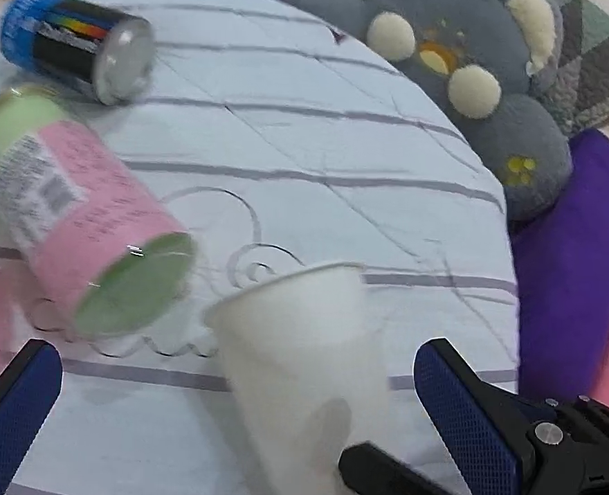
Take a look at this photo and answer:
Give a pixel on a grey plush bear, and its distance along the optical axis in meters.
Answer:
[459,69], 0.648 meters

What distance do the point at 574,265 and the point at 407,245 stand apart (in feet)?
1.145

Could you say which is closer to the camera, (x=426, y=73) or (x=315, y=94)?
(x=315, y=94)

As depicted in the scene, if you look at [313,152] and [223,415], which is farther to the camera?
[313,152]

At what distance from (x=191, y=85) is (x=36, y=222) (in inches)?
6.70

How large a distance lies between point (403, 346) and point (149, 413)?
13.0 centimetres

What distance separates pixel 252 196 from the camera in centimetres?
24.3

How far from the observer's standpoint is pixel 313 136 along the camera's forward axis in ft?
0.901

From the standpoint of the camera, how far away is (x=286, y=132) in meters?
0.272

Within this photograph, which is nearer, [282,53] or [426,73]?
[282,53]

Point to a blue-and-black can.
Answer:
(75,44)

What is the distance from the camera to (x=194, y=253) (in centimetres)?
18.6

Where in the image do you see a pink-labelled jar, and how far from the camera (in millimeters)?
(92, 215), 148 millimeters

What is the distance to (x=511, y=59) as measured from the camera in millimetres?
617

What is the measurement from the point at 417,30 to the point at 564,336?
0.542m

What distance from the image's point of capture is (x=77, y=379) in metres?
0.173

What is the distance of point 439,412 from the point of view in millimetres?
99

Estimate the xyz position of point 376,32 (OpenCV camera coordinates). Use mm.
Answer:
(140, -376, 684)

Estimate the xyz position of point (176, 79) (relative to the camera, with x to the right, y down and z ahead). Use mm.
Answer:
(-90, -121, 279)

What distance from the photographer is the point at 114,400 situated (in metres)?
0.173
